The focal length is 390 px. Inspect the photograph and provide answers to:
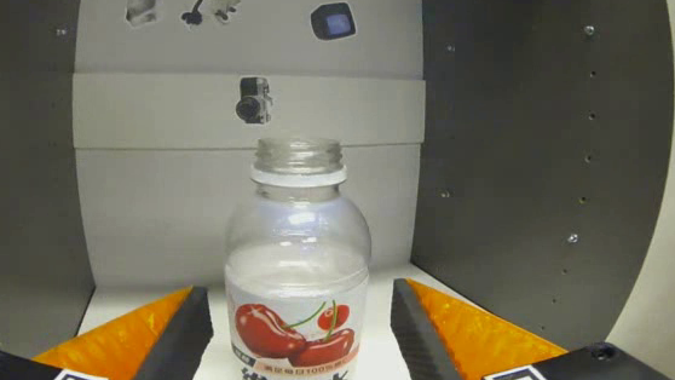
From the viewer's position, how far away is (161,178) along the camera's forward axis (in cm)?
31.3

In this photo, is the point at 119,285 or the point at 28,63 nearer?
the point at 28,63

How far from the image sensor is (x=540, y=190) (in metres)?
0.259

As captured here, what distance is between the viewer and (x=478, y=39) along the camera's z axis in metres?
0.299

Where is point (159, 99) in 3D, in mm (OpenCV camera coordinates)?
(-152, -83, 295)

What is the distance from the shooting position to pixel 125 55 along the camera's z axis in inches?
10.88

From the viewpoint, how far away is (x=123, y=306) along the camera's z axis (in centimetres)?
29.6

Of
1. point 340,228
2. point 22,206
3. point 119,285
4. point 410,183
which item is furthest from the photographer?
point 410,183

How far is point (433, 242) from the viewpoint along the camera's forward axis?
1.278 feet

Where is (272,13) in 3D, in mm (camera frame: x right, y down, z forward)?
(-58, -182, 317)

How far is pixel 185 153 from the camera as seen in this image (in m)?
0.315

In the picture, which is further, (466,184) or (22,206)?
(466,184)

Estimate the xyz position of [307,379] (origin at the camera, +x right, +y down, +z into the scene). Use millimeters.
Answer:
(-10, 97, 153)

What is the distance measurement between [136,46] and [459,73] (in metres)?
0.295

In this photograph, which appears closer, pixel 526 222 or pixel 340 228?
pixel 340 228

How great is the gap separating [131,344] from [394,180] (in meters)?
0.326

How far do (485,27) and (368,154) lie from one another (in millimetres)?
177

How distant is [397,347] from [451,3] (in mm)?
348

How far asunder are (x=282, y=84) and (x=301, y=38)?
0.179 feet

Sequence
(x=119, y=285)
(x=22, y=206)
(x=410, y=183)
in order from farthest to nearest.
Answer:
1. (x=410, y=183)
2. (x=119, y=285)
3. (x=22, y=206)

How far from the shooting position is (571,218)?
0.762ft

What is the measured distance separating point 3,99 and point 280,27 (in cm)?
25.0

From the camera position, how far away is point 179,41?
11.50 inches
